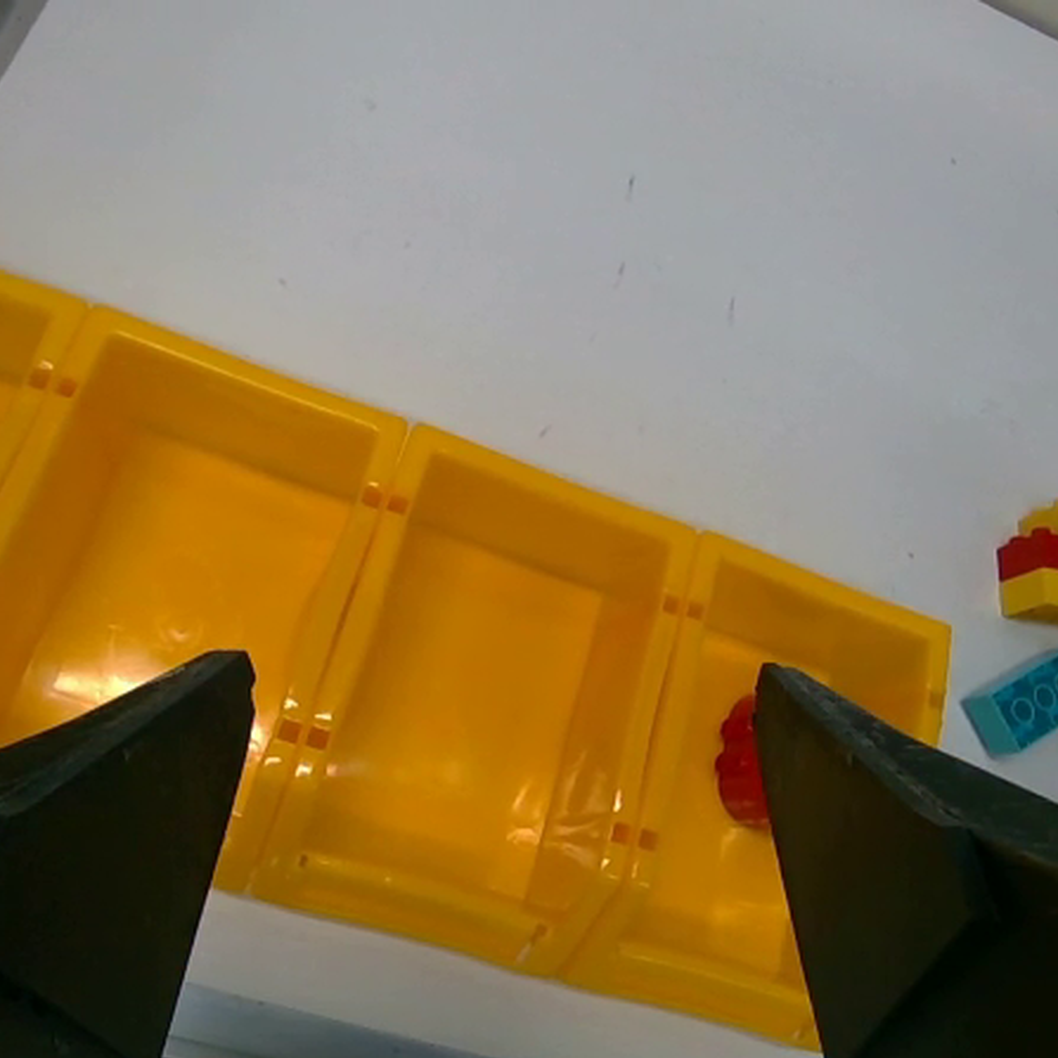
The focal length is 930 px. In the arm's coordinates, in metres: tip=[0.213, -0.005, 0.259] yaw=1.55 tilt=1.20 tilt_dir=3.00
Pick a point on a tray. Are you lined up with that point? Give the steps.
Tray: at (405, 486)
Going straight down, the gripper lands at: (350, 790)
Gap right in the picture ≈ 0.006 m
Gap up in the picture ≈ 0.103 m
Picture right, in the arm's axes = (cos(yaw), sin(yaw)) = (cos(1.55), sin(1.55)) = (0.021, 1.000)
Picture up, in the arm's axes = (-sin(yaw), cos(yaw)) = (-1.000, 0.021)
Move = gap right × picture right + gap up × picture up = 0.006 × (0.021, 1.000) + 0.103 × (-1.000, 0.021) = (-0.103, 0.008) m
Target = tip + move = (0.213, -0.005) + (-0.103, 0.008) = (0.110, 0.003) m
Length of the move = √((-0.103)² + 0.008²) = 0.103 m
Lined up (within 0.02 m)? 0.103 ≥ 0.02, so no
